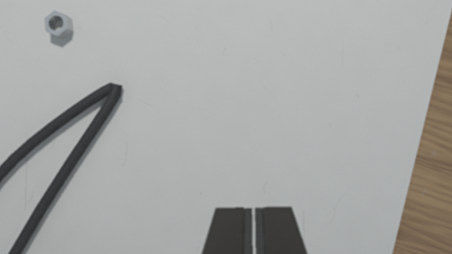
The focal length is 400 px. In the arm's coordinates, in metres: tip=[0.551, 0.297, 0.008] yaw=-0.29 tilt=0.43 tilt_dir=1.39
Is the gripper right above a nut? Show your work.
Nut: pixel (54, 20)
Where the gripper would land: (262, 197)
Offset right in the picture ≈ -0.117 m
Offset up in the picture ≈ 0.102 m
Picture right, in the arm's axes = (cos(yaw), sin(yaw)) = (cos(-0.29), sin(-0.29)) = (0.958, -0.286)
Picture up, in the arm's axes = (-sin(yaw), cos(yaw)) = (0.286, 0.958)
Move = offset right × picture right + offset up × picture up = -0.117 × (0.958, -0.286) + 0.102 × (0.286, 0.958) = (-0.083, 0.131) m
New position = tip + move = (0.551, 0.297) + (-0.083, 0.131) = (0.468, 0.428) m
Distance to move = √((-0.083)² + 0.131²) = 0.155 m
Lined up (within 0.02 m)? 0.155 ≥ 0.02, so no
